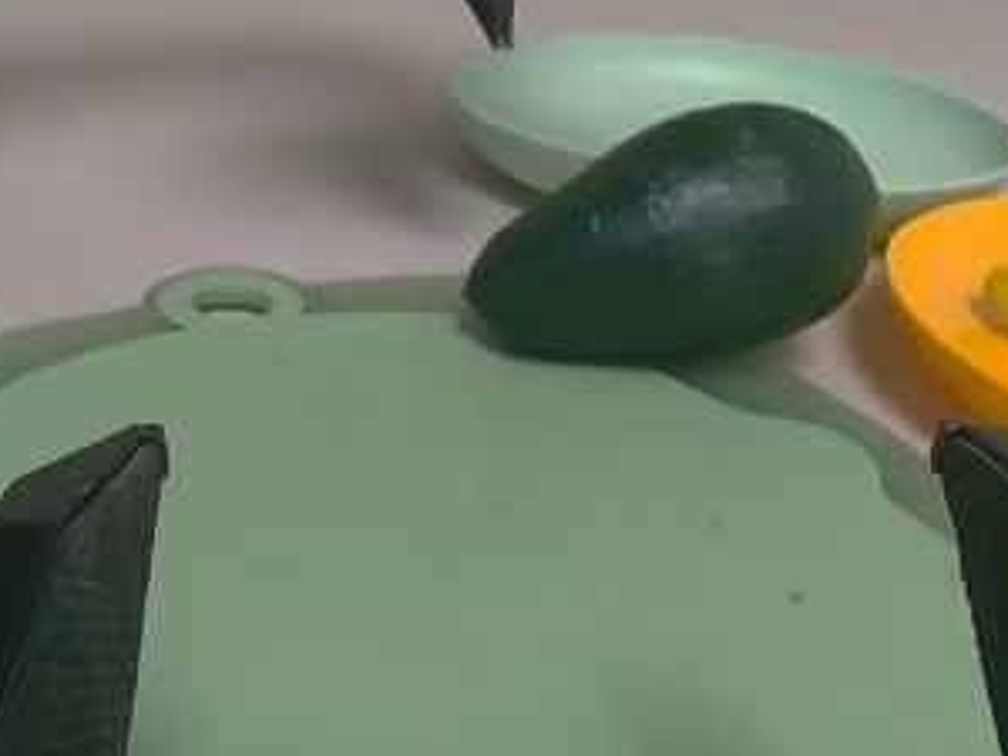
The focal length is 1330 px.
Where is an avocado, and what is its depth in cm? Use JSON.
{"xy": [717, 233], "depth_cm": 27.6}
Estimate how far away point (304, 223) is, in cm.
35.3
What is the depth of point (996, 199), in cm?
36.4
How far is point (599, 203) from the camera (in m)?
0.278
